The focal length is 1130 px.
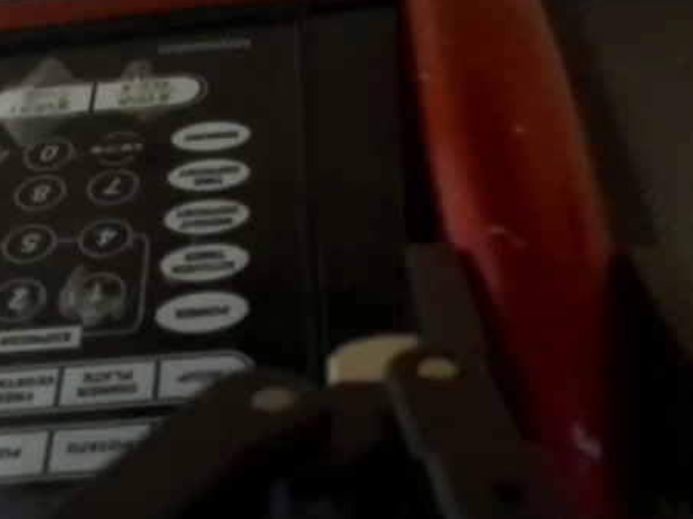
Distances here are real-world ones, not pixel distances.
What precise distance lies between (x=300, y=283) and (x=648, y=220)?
7.2 cm

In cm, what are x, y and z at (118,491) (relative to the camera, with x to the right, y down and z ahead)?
(-2.1, 2.1, 10.6)

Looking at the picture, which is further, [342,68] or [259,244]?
[342,68]

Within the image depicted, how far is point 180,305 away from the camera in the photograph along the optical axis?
21.8 cm

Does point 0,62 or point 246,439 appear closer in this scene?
point 246,439

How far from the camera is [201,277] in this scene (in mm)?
223

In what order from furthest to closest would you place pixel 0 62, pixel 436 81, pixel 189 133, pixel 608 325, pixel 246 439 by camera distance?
pixel 0 62 → pixel 189 133 → pixel 436 81 → pixel 608 325 → pixel 246 439

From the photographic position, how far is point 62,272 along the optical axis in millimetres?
227

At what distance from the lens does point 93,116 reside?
261mm

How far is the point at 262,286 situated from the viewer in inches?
8.64

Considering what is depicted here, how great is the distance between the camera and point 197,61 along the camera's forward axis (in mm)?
271

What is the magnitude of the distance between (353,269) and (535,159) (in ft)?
0.186

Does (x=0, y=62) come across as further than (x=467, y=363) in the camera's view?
Yes

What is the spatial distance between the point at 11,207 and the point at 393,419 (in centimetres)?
14.5

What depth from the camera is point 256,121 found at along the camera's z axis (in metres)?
0.254

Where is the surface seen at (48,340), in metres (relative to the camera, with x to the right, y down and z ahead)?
(-0.056, 0.015, 0.215)

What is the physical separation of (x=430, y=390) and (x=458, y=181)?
5.7 centimetres

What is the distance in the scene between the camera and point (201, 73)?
0.267m

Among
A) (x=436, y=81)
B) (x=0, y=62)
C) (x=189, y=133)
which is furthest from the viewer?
(x=0, y=62)

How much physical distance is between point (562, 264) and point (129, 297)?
9.5cm

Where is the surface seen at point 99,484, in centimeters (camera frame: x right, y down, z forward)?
(-2.3, 2.1, 10.7)

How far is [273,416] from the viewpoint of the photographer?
0.387 feet
